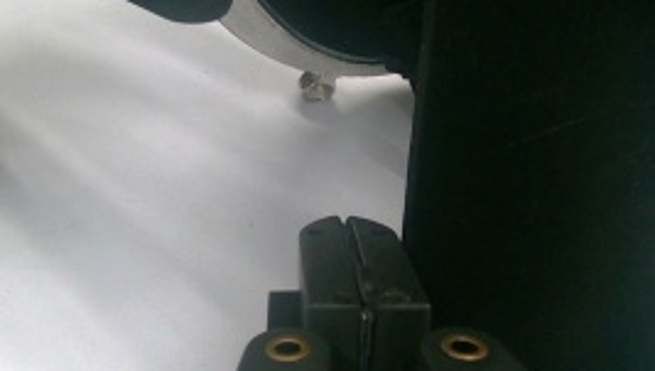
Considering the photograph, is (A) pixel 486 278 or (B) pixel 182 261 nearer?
(A) pixel 486 278

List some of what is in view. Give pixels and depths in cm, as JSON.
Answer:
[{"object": "black back stand", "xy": [565, 156], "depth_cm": 9.3}]

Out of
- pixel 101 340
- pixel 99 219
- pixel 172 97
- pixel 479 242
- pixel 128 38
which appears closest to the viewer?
pixel 479 242

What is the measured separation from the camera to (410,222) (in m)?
0.090

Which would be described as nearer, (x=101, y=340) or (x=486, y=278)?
(x=486, y=278)

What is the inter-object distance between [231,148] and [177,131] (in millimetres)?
21

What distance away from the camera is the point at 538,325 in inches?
3.66

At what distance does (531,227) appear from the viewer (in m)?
0.092

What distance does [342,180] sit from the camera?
160 mm

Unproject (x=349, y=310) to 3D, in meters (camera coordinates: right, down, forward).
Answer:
(0.003, 0.017, 0.072)

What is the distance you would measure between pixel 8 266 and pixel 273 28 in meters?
0.099

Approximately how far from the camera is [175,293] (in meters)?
0.136

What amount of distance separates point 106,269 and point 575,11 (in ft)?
0.417

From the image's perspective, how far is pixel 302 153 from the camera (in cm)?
16.8

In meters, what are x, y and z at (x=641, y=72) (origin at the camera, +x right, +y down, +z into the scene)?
(0.062, -0.022, 0.110)

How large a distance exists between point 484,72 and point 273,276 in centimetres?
7.4

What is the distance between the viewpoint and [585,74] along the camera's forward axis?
10.9 cm

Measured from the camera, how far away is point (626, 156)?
93 mm
